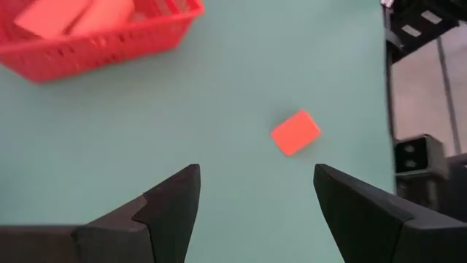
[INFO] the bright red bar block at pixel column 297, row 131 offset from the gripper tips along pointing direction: 12.9 centimetres
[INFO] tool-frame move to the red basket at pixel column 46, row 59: 13.8 centimetres left; 4.9 centimetres up; 6.8 centimetres forward
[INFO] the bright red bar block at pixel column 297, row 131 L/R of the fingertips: Right
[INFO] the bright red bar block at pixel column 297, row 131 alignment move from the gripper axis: 5.2 centimetres right; 2.4 centimetres down
